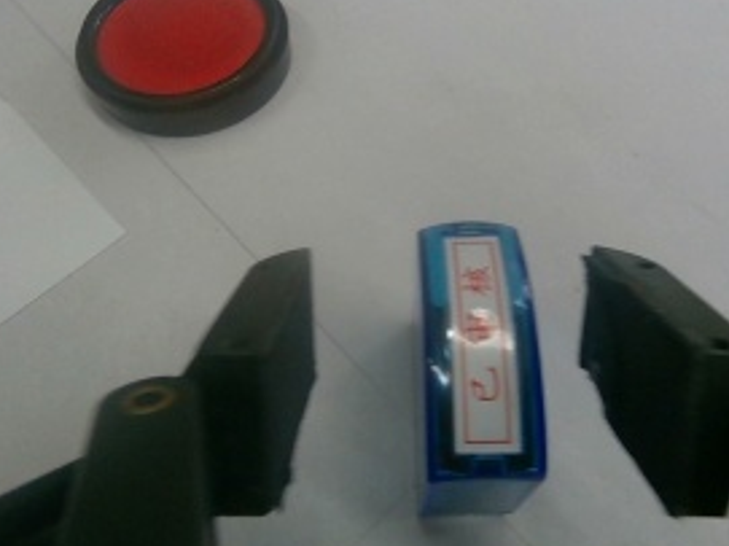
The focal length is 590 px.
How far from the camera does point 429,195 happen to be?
0.581ft

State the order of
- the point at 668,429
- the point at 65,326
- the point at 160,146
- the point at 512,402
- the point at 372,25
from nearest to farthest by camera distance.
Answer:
the point at 668,429, the point at 512,402, the point at 65,326, the point at 160,146, the point at 372,25

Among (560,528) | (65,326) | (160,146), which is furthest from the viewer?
(160,146)

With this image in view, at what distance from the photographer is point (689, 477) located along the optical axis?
7.1 cm

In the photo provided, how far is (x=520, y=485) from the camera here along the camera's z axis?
9.7 cm

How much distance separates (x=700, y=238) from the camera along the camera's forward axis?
6.57 inches

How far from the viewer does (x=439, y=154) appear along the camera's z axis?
0.184 m

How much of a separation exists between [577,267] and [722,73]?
0.098 meters

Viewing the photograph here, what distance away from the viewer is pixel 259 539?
0.452ft

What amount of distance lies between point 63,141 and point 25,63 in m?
0.040

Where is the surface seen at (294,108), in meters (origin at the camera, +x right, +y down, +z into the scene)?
(-0.023, -0.054, 0.194)

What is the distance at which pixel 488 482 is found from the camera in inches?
3.80

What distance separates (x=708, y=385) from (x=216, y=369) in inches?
2.30

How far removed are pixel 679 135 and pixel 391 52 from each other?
0.101 meters

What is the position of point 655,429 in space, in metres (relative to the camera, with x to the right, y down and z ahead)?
(0.039, 0.021, 0.077)

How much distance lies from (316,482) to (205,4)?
6.26 inches

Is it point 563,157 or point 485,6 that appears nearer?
point 563,157

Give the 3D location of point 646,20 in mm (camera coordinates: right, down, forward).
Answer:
(104, -93, 207)

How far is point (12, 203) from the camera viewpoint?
0.182 metres

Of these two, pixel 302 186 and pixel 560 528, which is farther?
pixel 302 186

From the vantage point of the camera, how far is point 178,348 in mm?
159

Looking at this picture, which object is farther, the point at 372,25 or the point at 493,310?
the point at 372,25

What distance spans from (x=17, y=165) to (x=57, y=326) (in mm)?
60
